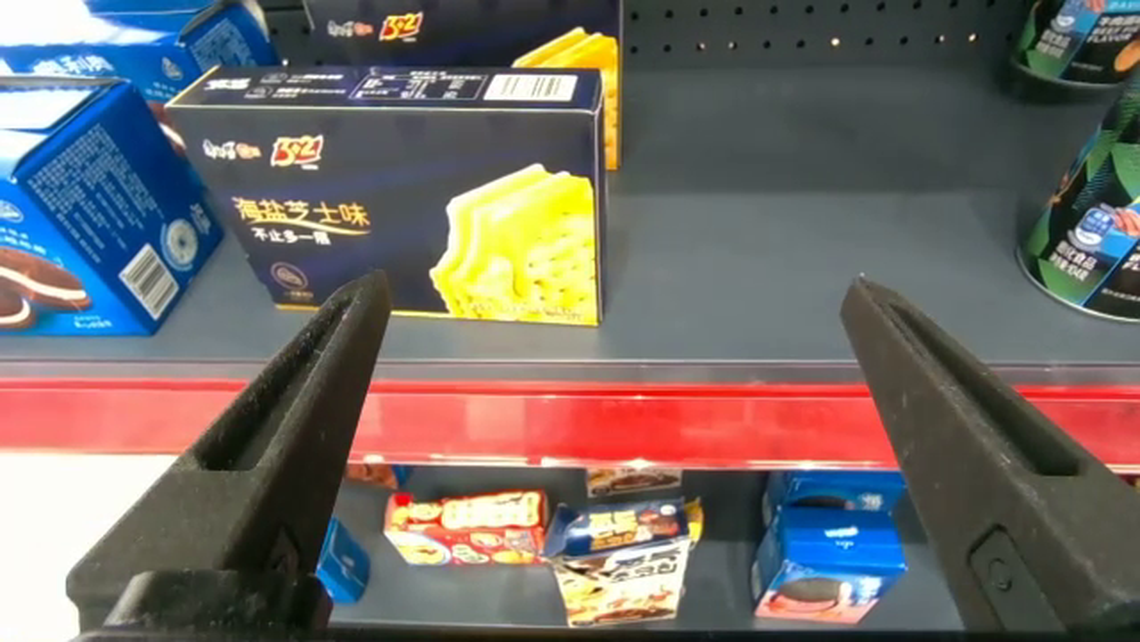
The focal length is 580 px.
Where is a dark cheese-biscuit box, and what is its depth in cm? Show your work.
Location: (419, 197)
Opposite edges: (211, 191), (604, 198)
Apparent span = sqrt((604 - 211)^2 + (198 - 191)^2) = 393 px
True span: about 15.8 cm
Distance from the camera = focal length * true span / apparent span = 580 * 15.8 / 393 = 23.3 cm
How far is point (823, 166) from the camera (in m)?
0.34
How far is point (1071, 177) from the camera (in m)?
0.25
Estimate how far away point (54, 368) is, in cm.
26.2
